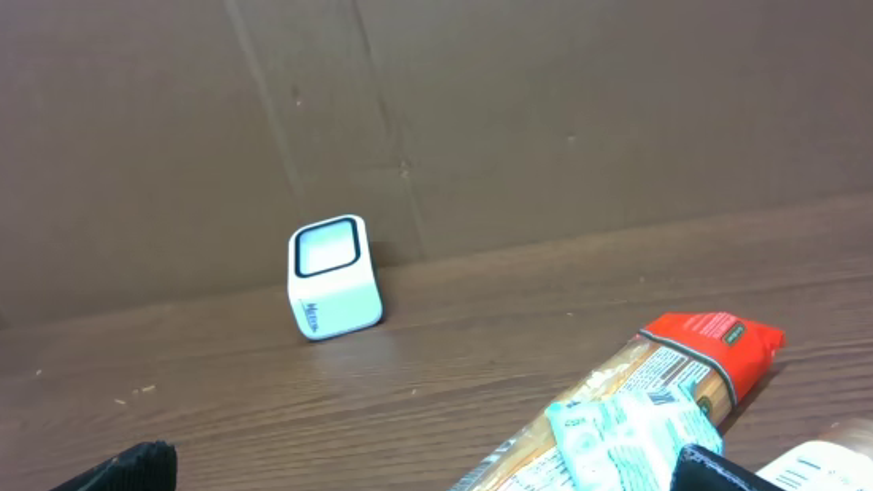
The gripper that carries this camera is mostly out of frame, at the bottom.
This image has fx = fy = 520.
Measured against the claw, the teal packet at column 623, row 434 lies right.
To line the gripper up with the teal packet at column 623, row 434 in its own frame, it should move 101 mm right and 104 mm down.
